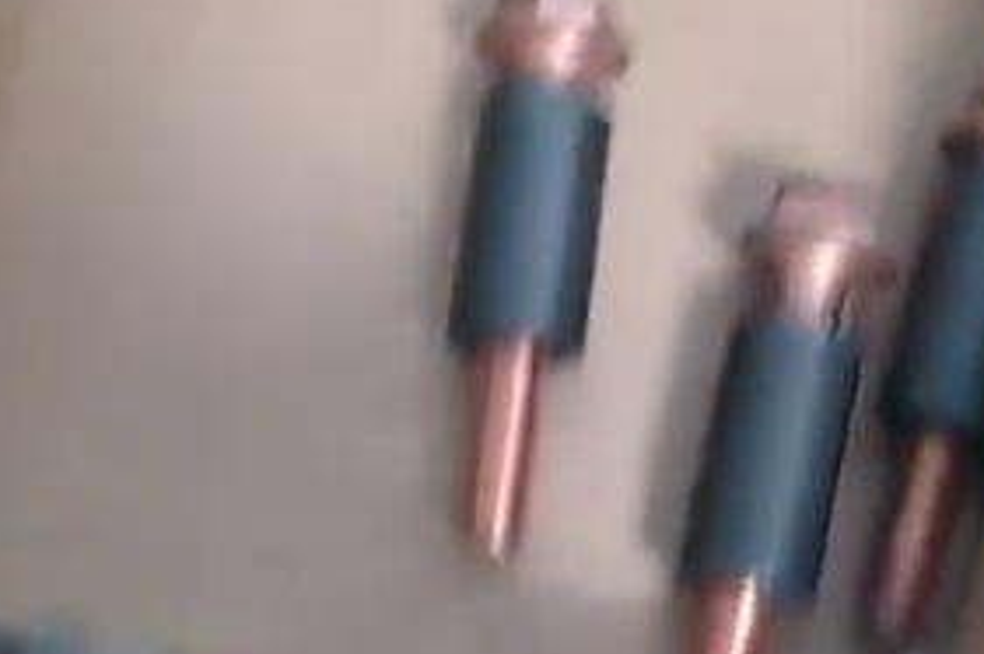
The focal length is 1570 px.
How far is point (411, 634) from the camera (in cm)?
20.6
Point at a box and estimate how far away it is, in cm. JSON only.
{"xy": [19, 306], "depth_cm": 21.0}
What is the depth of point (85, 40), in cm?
21.8
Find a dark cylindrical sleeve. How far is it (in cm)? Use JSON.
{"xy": [541, 141], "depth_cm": 20.2}
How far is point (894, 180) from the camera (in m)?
0.223
